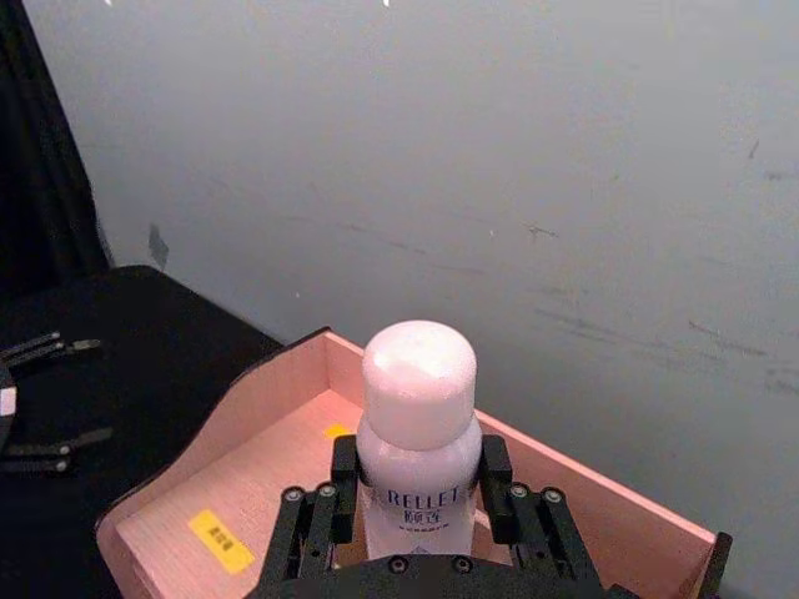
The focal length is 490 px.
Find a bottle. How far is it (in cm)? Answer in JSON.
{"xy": [420, 437], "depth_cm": 13.6}
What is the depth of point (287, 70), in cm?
42.7
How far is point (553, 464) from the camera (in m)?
0.27
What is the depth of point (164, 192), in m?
0.68
